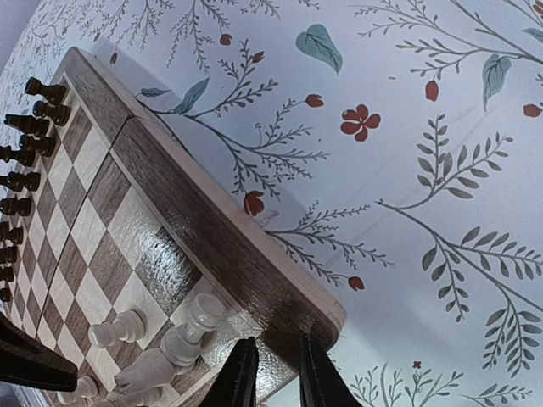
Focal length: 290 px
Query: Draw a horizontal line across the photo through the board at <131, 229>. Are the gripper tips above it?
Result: No.
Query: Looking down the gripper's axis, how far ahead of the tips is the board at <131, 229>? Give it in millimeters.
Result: 49 mm.
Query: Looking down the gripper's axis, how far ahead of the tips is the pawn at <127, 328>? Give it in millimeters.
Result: 18 mm.
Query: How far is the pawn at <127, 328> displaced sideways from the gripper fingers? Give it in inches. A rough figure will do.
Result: Left by 3 in.
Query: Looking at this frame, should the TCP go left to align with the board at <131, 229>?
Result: Yes.
